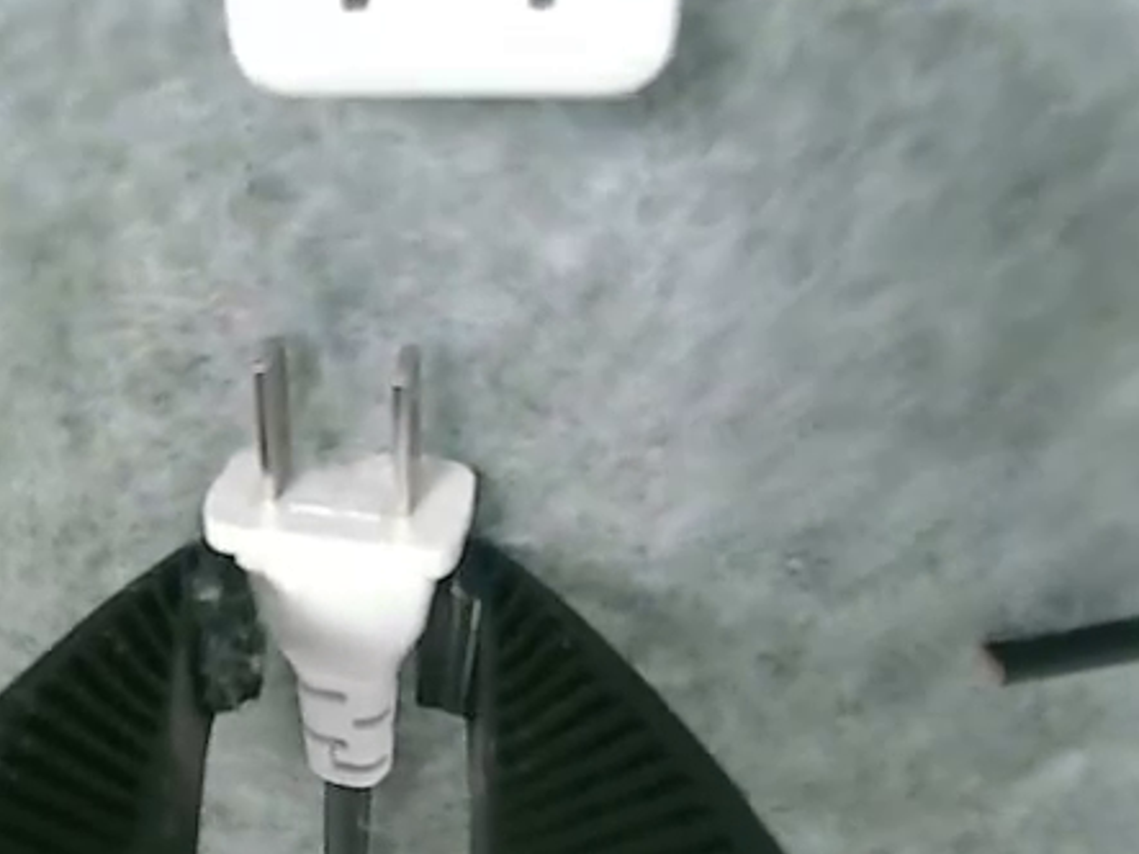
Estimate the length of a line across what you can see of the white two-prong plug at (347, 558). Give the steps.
Physical span ~ 2.3 cm
Endpoints: (203, 510), (435, 587)
Apparent span = sqrt((435 - 203)**2 + (587 - 510)**2) = 244 px
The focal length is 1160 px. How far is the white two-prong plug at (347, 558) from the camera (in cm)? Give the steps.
Depth = focal length * physical span / apparent span = 1160 * 2.3 / 244 = 10.9 cm
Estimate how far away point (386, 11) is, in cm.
7.7
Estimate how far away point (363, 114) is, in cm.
9.5
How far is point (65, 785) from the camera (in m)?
0.089
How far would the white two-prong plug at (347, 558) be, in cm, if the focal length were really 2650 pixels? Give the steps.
Depth = focal length * physical span / apparent span = 2650 * 2.3 / 244 = 25.0 cm
